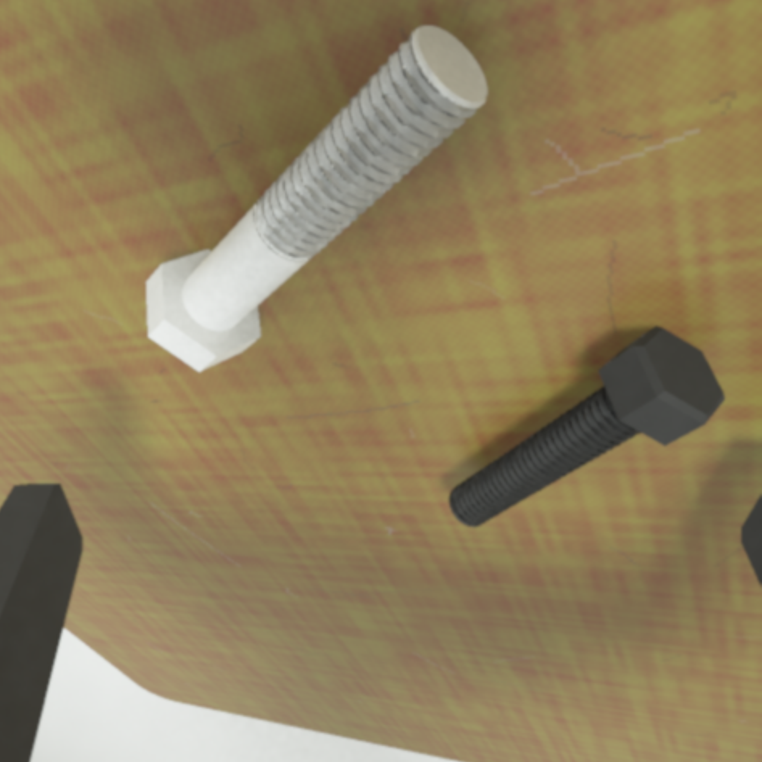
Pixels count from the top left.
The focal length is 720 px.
Input: Need to know: does aligning with the bolt at [314, 198] require a leftward move of the jaws? Return a boolean.
Output: True
Input: How far ahead of the fingertips, along the gripper's axis, is the surface at [588, 99]?
Output: 0.5 inches.
Input: How far do the fingertips need to slide left or right to match up with the bolt at [637, 393]?
Output: 1.0 inches right.
Input: Give the horizontal offset in the image from the fingertips to the surface at [588, 99].
Output: 0.6 inches right.
Input: Check whether the end effector's approach axis comes within 2 inches of the surface at [261, 245]. Return a boolean.
Output: True
